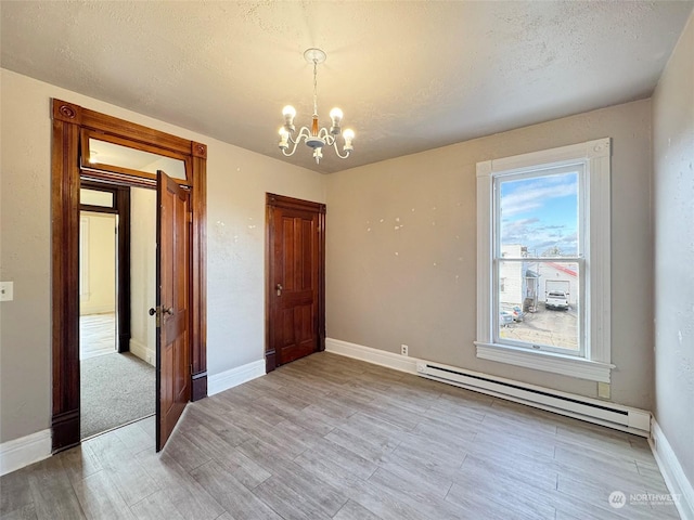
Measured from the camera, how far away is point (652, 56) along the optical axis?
5.84 feet

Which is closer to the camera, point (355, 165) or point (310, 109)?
point (310, 109)

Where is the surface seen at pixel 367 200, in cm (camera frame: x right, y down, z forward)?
(28, -81, 392)

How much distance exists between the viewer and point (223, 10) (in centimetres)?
146

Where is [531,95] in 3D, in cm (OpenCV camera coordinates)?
(144, -128, 222)

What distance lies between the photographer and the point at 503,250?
9.78ft

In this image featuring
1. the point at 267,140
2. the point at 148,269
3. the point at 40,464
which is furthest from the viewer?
the point at 148,269

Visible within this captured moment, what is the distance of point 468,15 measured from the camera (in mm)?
1478

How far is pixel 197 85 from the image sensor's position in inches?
82.5

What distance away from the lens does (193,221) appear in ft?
9.34

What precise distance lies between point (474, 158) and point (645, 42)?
1456mm

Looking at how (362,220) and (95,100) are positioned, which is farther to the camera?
(362,220)

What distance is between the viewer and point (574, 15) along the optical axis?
1.48 m

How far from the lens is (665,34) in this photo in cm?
160

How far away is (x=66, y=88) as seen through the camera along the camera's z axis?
2.11m

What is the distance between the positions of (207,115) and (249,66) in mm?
883

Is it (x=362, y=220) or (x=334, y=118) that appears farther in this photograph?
(x=362, y=220)

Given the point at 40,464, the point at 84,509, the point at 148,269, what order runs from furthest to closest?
the point at 148,269 → the point at 40,464 → the point at 84,509

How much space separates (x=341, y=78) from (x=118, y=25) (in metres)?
1.29

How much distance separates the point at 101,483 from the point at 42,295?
133 cm

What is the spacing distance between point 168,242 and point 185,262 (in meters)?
0.58

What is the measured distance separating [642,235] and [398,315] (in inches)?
93.0

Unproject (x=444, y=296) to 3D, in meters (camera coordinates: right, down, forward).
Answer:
(1.11, 0.42, 3.28)
